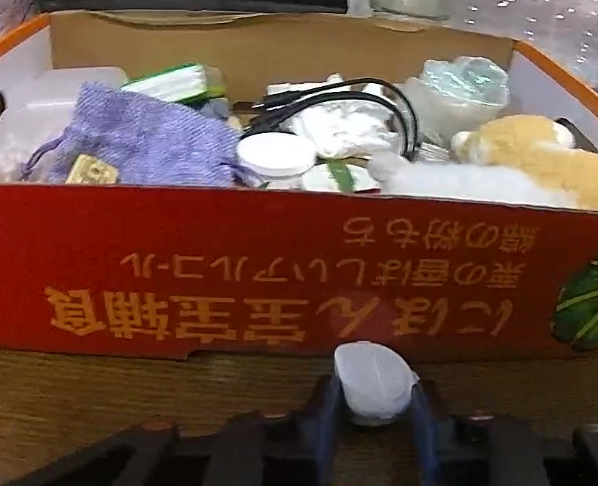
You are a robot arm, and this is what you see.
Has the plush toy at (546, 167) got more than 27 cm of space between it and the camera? Nope.
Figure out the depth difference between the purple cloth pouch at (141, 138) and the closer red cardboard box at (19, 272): 9.8 cm.
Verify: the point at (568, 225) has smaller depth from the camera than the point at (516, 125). Yep.
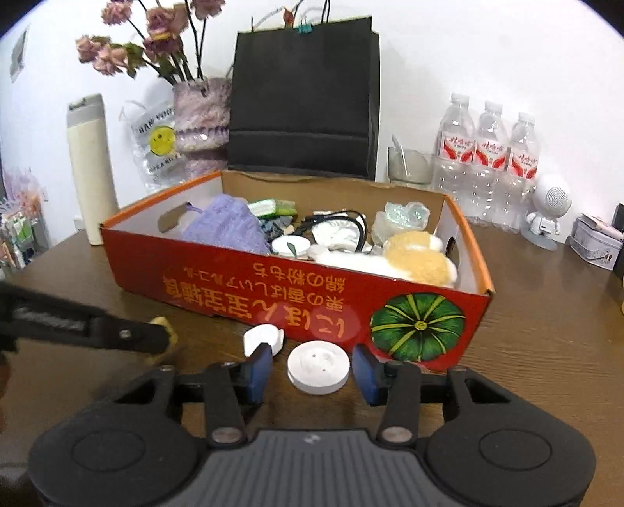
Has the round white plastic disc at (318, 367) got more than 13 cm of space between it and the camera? Yep.
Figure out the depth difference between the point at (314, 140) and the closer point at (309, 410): 25.4 cm.
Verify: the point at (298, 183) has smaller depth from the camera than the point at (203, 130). Yep.
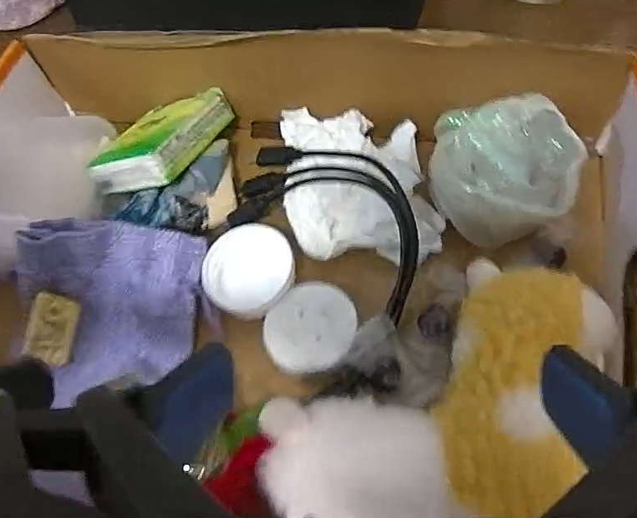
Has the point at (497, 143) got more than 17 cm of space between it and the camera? Yep.
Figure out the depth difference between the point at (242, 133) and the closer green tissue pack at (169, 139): 4.8 cm.
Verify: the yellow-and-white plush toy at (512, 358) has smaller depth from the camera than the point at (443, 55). Yep.
